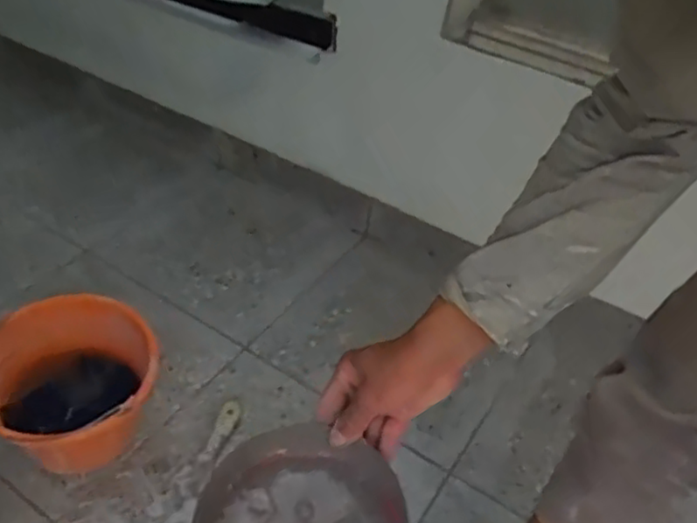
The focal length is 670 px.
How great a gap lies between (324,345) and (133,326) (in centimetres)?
32.7

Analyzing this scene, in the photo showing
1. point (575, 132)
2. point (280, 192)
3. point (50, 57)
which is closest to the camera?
point (575, 132)

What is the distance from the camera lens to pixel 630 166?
0.45m

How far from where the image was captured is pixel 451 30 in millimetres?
1098

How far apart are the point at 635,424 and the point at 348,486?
0.832 ft

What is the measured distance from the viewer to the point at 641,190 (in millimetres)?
454

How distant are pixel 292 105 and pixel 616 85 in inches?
37.95

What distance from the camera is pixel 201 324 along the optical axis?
120.0 centimetres

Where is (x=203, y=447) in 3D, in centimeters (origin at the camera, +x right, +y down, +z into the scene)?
(-22.3, 28.5, 102.1)

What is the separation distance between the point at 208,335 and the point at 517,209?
797 mm

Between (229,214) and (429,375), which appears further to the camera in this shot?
(229,214)

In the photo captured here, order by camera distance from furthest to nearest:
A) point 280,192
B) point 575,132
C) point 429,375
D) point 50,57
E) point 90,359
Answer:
point 50,57, point 280,192, point 90,359, point 429,375, point 575,132

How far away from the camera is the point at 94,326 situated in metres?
1.01

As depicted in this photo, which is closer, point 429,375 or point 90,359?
point 429,375

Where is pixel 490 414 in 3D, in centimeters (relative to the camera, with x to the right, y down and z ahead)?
(23.0, 24.8, 109.7)

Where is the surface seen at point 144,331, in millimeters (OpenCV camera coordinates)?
(-314, 108, 1022)

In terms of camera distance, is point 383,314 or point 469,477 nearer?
point 469,477

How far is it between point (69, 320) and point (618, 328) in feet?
2.99

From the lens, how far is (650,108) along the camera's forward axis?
1.316 ft

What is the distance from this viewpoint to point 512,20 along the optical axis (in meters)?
1.07

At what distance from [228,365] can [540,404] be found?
530 mm

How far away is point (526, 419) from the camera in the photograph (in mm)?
1108

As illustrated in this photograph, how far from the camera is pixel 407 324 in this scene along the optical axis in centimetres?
125.4
